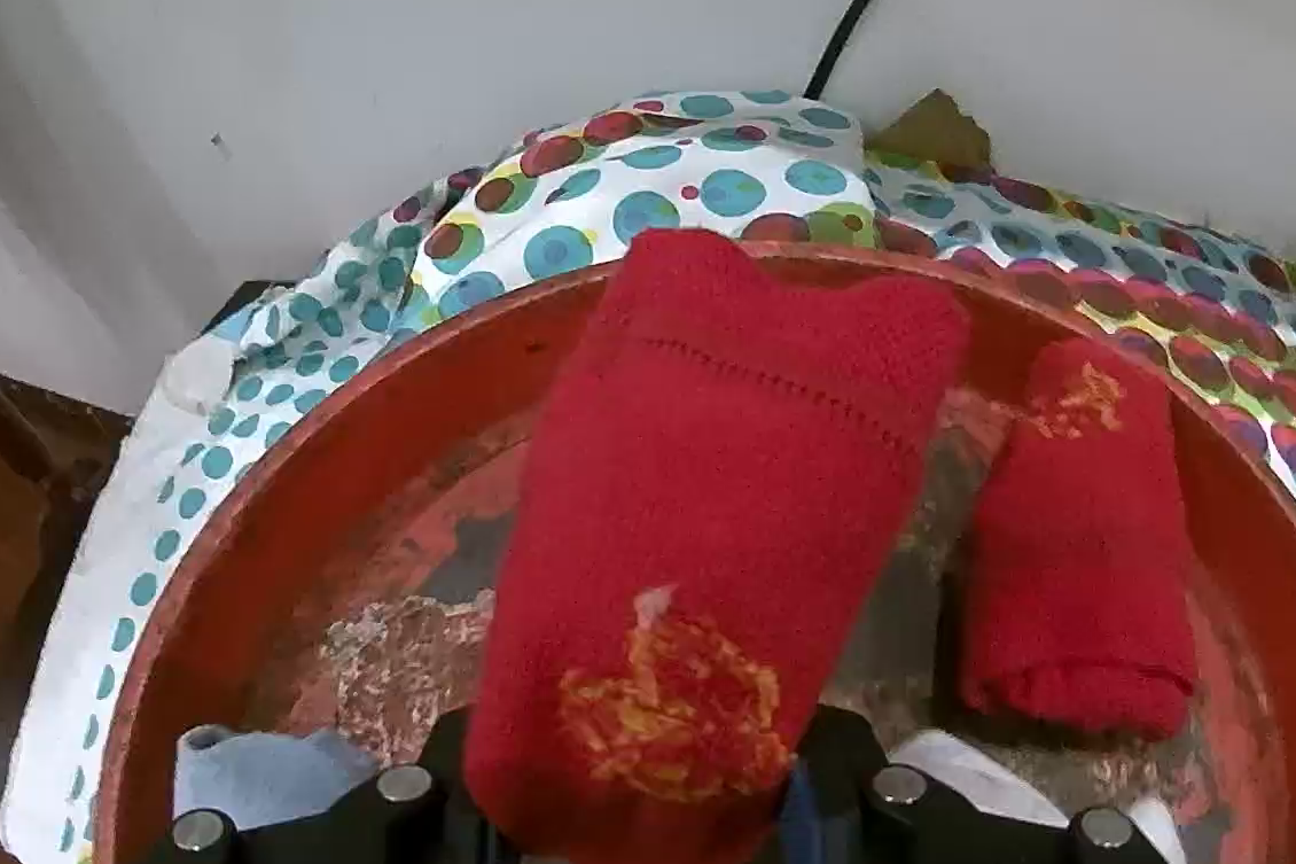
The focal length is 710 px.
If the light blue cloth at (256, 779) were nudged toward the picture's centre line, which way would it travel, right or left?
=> right
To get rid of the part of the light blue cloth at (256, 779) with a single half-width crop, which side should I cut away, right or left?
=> left
